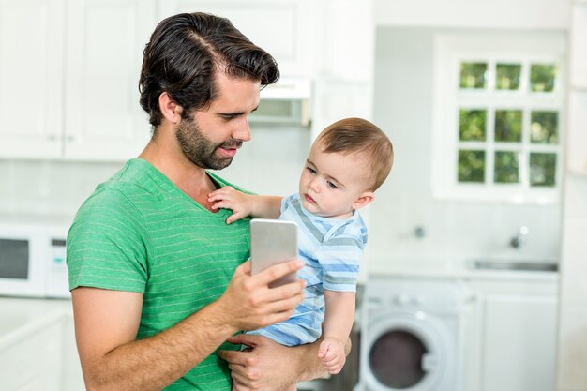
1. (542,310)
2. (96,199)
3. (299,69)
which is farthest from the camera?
(542,310)

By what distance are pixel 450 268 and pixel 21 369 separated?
279 cm

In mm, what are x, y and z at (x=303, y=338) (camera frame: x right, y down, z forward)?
(20, 287, 1657)

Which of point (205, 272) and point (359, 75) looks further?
point (359, 75)

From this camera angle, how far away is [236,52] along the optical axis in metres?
1.52

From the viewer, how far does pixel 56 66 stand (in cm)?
370

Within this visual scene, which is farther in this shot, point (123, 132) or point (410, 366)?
point (410, 366)

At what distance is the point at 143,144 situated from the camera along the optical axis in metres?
3.68

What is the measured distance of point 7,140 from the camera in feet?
12.2

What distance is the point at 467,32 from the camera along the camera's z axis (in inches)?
214

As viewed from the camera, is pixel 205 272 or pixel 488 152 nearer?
pixel 205 272

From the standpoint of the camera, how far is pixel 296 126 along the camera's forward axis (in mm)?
4031

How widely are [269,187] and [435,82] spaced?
185cm

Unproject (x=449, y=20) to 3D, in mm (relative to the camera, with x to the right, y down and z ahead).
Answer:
(959, -1077, 5062)

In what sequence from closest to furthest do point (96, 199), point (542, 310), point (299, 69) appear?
point (96, 199) → point (299, 69) → point (542, 310)

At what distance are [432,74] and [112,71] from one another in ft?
7.85

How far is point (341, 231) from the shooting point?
5.36 ft

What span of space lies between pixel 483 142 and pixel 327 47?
229 centimetres

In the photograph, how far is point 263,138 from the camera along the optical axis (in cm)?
405

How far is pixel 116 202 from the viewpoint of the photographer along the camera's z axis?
55.4 inches

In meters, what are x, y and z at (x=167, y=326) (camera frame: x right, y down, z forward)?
(-0.23, 0.23, 1.47)

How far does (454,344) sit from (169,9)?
8.33 ft

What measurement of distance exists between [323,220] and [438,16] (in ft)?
12.1
